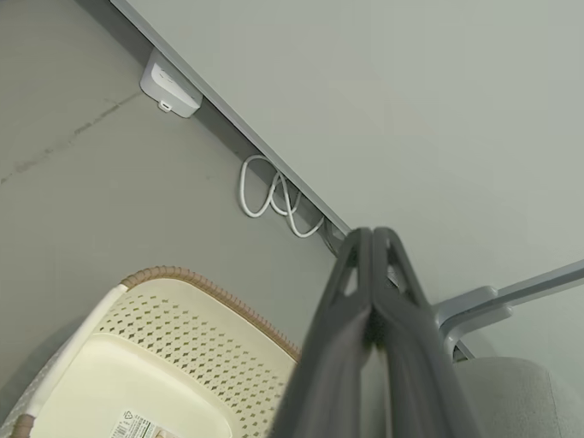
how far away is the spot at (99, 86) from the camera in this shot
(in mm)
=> 675 millimeters
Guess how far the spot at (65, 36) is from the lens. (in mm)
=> 671 millimeters
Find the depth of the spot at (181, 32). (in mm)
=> 674 millimeters
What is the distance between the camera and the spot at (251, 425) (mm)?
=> 552 millimeters
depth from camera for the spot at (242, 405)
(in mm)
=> 557 millimeters
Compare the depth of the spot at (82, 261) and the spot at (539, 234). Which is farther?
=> the spot at (539, 234)
